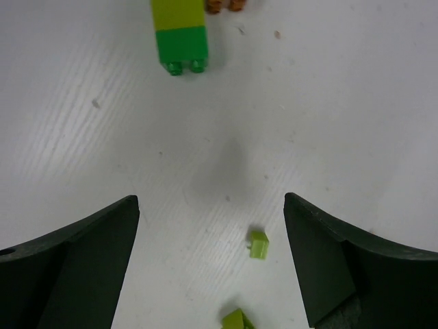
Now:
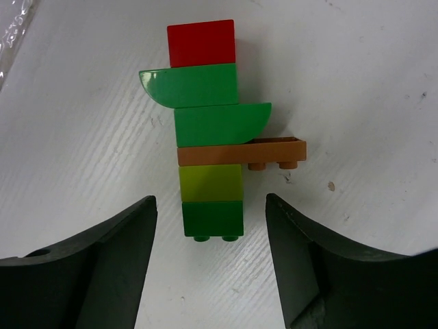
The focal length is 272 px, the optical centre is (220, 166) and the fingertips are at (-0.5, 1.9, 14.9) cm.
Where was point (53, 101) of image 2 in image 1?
out of view
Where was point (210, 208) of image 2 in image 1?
[180, 34]
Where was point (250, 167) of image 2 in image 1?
[209, 9]
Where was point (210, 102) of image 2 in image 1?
out of view
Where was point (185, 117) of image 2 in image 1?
out of view
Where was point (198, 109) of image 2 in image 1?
out of view
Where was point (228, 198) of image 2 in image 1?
[193, 24]
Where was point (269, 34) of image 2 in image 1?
out of view
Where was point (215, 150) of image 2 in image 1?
out of view
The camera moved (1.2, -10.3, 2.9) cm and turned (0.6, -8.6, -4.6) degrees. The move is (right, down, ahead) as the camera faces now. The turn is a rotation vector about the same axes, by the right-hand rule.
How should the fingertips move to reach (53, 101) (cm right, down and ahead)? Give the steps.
Match in image 1: out of view, so can't triangulate
Estimated depth: about 17.1 cm
Right of the camera: about -10.7 cm
Down from the camera: about -4.1 cm
Offset = (right, down, depth) - fingertips = (-10.7, -4.1, 17.1) - (-0.5, 1.9, 14.9) = (-10.2, -6.0, 2.2) cm
Is that point where the fingertips would close? no
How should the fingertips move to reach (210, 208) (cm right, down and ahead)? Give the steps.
Match in image 1: (180, 34)
Lens distortion: small
Corrected for the turn = (180, 34) rotated by (-0.6, 8.6, 4.6) degrees = (232, 37)
Parallax in y = 37 - 208 = -171 px
Pixels from centre = 37 - 166 = -129 px
Depth = (focal length * move down - pixels from centre * move ahead) / parallax = (272 * (-10.3) - (-129) * 2.9) / (-171) = (-2801.6 - (-374.1)) / (-171) = -2427.5 / (-171) = 14.2 cm
Right of the camera = (x - centre x) * depth / focal length = (210 - 220) * 14.2 / 272 = -0.5 cm
Down from the camera = (y - centre y) * depth / focal length = (208 - 166) * 14.2 / 272 = 2.2 cm
Offset = (right, down, depth) - fingertips = (-0.5, 2.2, 14.2) - (-0.5, 1.9, 14.9) = (0.0, 0.3, -0.7) cm
Is that point where the fingertips would close? yes
